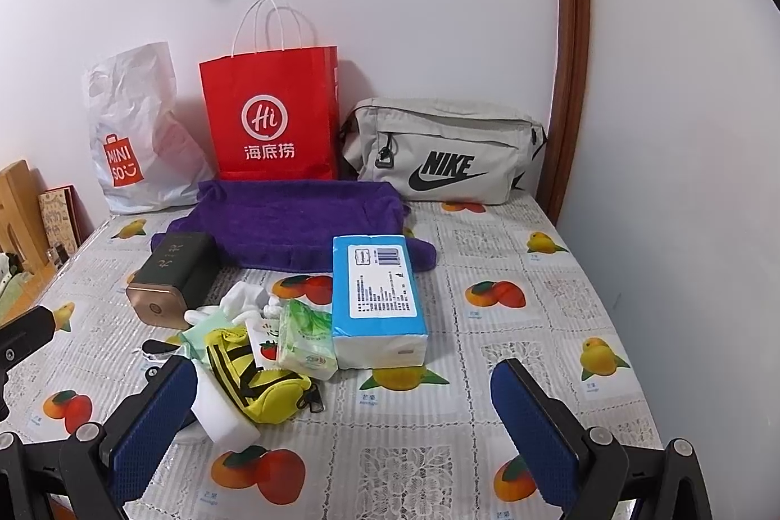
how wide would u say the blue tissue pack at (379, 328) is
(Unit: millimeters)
85

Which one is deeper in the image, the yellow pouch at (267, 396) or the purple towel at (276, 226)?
purple towel

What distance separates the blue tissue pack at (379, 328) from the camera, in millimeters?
309

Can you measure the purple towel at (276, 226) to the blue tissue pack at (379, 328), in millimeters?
304

